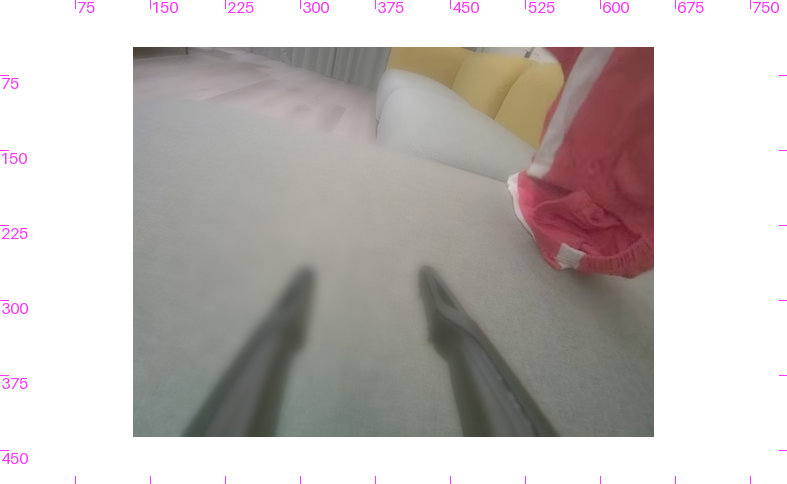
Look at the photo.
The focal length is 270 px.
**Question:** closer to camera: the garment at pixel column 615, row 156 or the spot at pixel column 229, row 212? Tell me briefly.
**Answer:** The spot at pixel column 229, row 212, I think.

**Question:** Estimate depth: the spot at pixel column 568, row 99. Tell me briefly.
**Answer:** Estimated at 25.3 cm.

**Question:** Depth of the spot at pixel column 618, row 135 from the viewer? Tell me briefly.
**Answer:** I'd say 23.0 cm.

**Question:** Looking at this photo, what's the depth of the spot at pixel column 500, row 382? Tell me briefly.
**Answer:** 6.3 cm.

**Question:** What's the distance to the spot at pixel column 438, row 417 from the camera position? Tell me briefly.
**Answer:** That's 13.5 cm.

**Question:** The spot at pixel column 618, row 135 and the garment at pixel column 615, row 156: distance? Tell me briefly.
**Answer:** Estimated: 1.6 cm.

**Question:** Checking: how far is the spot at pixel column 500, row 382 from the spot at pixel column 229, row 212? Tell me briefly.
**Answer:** About 19.7 cm, straight-line.

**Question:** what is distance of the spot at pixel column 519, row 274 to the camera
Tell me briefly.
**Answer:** Roughly 23.9 cm.

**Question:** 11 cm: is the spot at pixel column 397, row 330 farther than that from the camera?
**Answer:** Yes.

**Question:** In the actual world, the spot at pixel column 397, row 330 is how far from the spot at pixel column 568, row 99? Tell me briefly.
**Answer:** Close to 25.5 cm.

